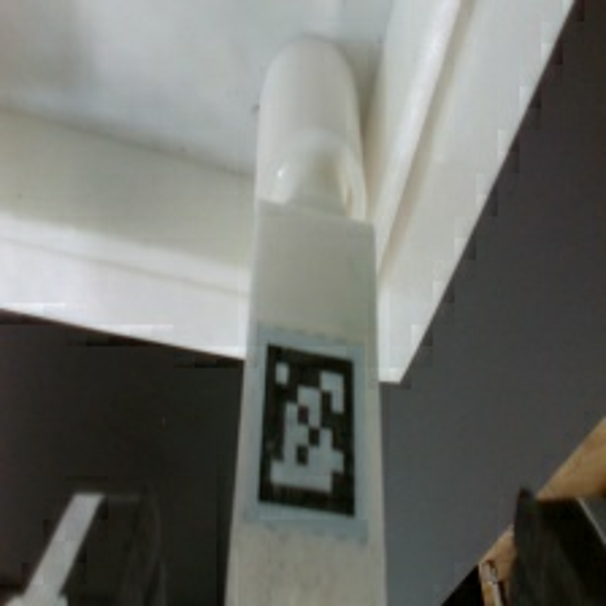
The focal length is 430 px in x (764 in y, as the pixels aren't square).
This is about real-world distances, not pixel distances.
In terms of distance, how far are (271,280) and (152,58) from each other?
6.5 cm

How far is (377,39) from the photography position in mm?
135

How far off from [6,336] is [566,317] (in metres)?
0.262

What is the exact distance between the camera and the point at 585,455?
68.72 inches

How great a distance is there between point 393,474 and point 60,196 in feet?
0.668

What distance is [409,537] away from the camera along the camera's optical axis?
0.312m

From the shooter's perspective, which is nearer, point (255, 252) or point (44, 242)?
point (255, 252)

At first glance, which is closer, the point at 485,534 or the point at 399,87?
the point at 399,87

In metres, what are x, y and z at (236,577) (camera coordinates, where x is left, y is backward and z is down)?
(0.014, -0.085, 0.031)

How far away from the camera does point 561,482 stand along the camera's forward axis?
183.8 cm

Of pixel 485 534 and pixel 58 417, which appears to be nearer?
pixel 58 417

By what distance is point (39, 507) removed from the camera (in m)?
0.274

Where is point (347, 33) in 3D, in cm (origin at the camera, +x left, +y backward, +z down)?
(-1.3, -13.4, -4.6)

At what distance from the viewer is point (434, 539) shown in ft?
1.039

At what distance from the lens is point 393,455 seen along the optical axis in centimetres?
25.8

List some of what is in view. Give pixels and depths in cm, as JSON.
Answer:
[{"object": "board", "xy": [109, 204], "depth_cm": 13.9}, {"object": "leg", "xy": [307, 407], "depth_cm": 9.6}]

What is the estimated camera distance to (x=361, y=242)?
111 mm

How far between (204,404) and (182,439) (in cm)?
2.6
